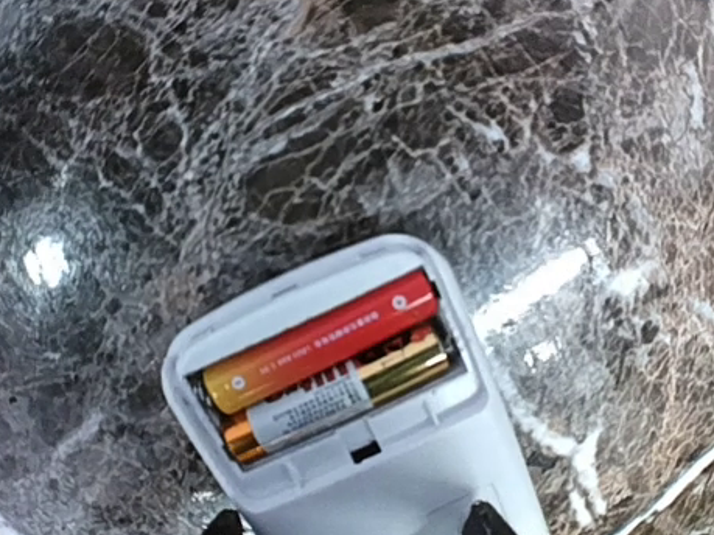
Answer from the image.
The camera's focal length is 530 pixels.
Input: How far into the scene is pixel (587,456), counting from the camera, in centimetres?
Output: 11.9 cm
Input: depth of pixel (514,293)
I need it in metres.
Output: 0.107 m
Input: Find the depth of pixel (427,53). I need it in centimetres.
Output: 9.5 cm
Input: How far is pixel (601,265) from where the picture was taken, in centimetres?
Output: 10.9 cm
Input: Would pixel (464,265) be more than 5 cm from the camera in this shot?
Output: Yes
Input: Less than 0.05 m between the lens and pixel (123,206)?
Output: No
